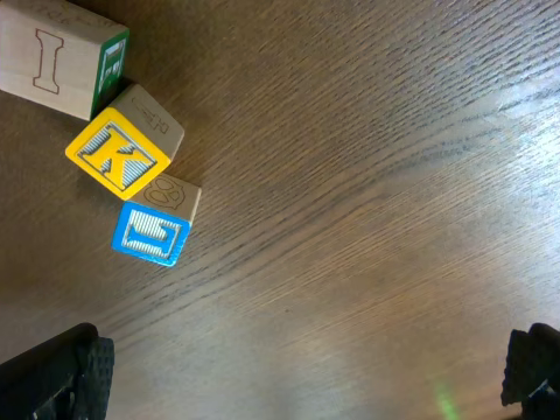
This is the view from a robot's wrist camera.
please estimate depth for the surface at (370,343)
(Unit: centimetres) 27.4 centimetres.
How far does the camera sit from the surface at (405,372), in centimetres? 29.9 centimetres.
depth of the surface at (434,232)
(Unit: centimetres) 21.5 centimetres.
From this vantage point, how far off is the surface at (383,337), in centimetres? 27.1 centimetres.
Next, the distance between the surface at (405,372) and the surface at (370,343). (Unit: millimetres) 53 millimetres.
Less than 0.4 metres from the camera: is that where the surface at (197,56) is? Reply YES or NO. YES.
